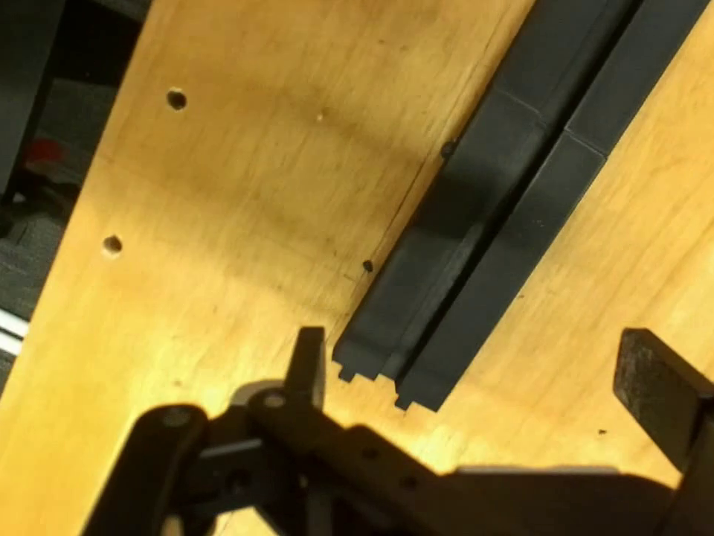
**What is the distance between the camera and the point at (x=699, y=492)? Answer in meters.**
0.080 m, roughly.

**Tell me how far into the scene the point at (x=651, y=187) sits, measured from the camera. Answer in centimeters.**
About 26.7 cm from the camera.

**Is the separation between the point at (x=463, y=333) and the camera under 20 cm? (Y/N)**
N

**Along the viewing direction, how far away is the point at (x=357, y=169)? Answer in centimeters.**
Looks like 26.7 cm.

